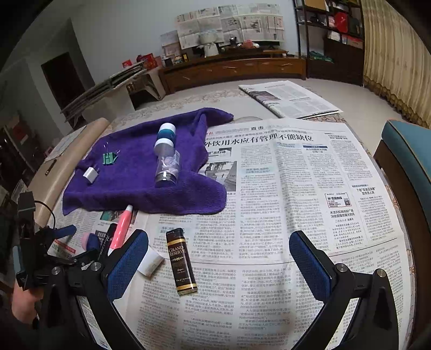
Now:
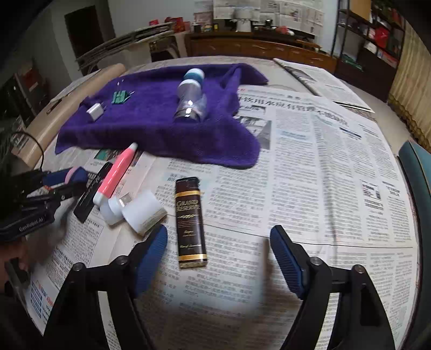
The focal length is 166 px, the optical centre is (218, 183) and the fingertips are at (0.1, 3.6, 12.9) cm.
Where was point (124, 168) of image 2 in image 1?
[126, 227]
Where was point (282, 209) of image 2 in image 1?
[249, 240]
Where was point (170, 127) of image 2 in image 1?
[153, 192]
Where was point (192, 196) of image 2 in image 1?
[179, 243]
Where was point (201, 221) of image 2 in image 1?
[188, 260]
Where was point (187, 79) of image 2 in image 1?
[160, 138]
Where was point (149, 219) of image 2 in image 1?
[151, 264]
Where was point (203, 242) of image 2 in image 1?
[192, 275]
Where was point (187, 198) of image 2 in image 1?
[175, 245]
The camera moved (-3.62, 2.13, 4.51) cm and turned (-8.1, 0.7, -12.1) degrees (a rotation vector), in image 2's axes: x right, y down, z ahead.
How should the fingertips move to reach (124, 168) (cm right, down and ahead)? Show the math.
In image 1: (126, 227)
Lens distortion: too large to triangulate
Estimated depth ≈ 16.8 cm
Right of the camera ≈ -10.8 cm
Down from the camera ≈ -1.7 cm
Offset = (right, down, depth) - fingertips = (-10.8, -1.7, 16.8) - (0.1, 3.6, 12.9) = (-10.9, -5.3, 3.9) cm
Between the fingers? no
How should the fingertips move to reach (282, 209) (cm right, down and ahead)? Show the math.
In image 1: (249, 240)
Lens distortion: small
Corrected for the turn = (249, 240) rotated by (8.1, -0.7, 12.1) degrees = (236, 220)
Parallax in x = 236 - 282 = -46 px
Pixels from centre = 236 - 218 = 18 px
Depth = (focal length * move right - pixels from centre * move ahead) / parallax = (166 * (-3.62) - 18 * 4.51) / (-46) = (-600.92 - 81.18) / (-46) = -682.1 / (-46) = 14.8 cm
Right of the camera ≈ 6.0 cm
Down from the camera ≈ 2.4 cm
Offset = (right, down, depth) - fingertips = (6.0, 2.4, 14.8) - (0.1, 3.6, 12.9) = (5.9, -1.2, 1.9) cm
Between the fingers? no
